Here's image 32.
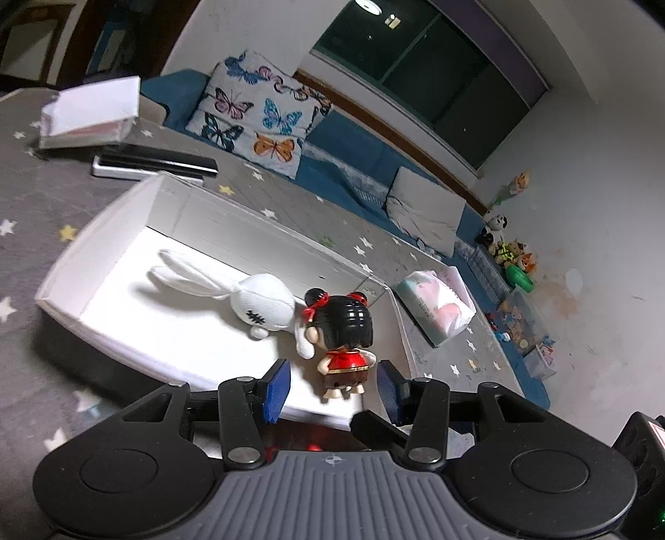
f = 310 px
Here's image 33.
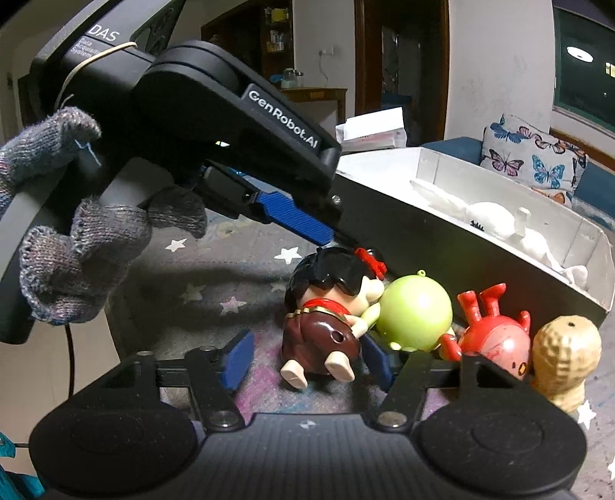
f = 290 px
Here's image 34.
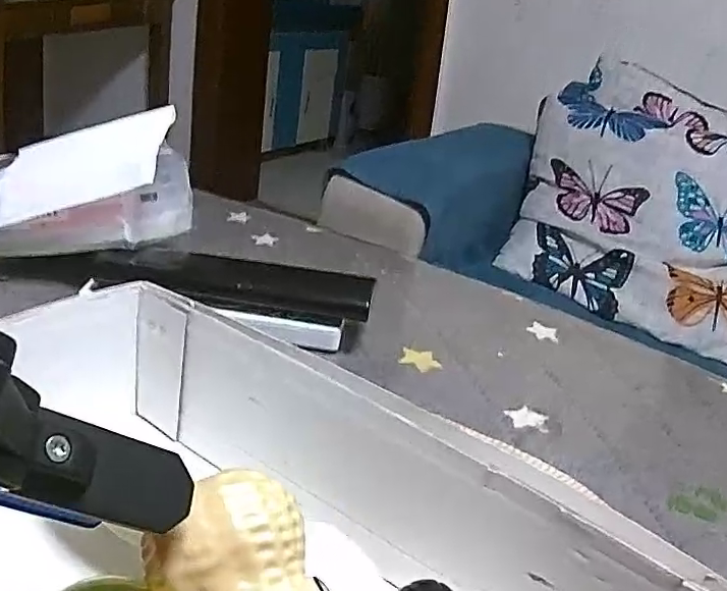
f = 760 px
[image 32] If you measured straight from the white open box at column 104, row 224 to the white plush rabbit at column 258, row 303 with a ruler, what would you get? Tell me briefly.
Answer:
Estimated: 14 centimetres.
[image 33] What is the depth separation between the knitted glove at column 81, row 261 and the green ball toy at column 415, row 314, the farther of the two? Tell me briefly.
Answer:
About 6 centimetres further away.
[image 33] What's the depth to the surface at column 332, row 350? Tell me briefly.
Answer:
Close to 13 centimetres.
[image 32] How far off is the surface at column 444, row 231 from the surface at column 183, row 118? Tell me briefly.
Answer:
About 175 centimetres, straight-line.
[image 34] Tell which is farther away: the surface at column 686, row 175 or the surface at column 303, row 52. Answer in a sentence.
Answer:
That would be the surface at column 303, row 52.
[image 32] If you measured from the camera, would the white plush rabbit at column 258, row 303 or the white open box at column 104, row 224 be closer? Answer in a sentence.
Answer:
The white open box is nearer the lens.
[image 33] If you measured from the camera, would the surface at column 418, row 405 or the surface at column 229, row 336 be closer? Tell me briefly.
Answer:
The surface at column 418, row 405, it seems.
